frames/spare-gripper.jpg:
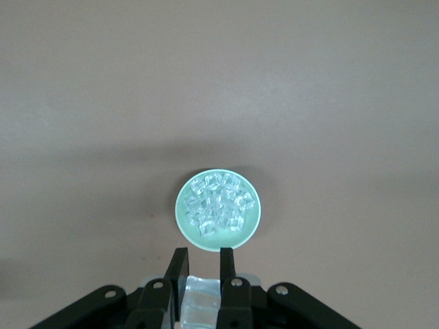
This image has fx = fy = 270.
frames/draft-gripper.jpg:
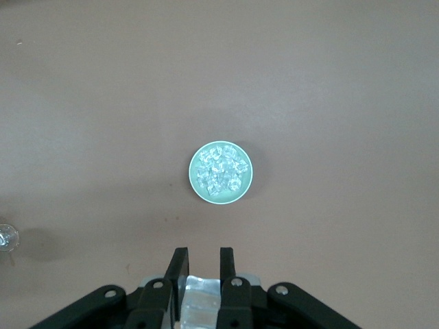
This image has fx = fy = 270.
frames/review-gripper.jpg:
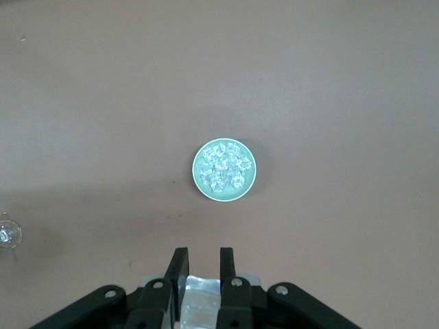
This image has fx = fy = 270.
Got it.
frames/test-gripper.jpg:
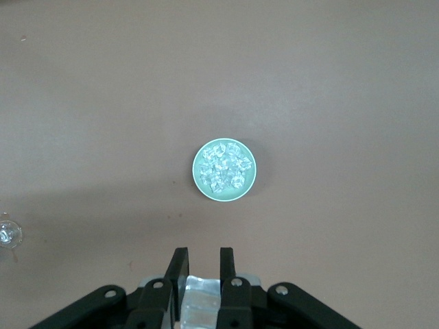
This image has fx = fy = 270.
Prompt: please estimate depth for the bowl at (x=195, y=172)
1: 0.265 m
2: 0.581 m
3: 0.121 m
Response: 2

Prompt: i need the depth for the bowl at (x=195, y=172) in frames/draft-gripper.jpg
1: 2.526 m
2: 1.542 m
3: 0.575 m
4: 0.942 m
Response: 3

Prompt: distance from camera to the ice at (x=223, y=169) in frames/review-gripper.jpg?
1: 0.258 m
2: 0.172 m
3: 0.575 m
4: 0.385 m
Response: 3

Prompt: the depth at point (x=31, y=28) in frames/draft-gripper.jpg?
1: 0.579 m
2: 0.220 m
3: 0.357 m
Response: 1

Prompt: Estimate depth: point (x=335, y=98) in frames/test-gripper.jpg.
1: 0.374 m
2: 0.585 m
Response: 2

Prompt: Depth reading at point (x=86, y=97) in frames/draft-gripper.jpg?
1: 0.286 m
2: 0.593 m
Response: 2

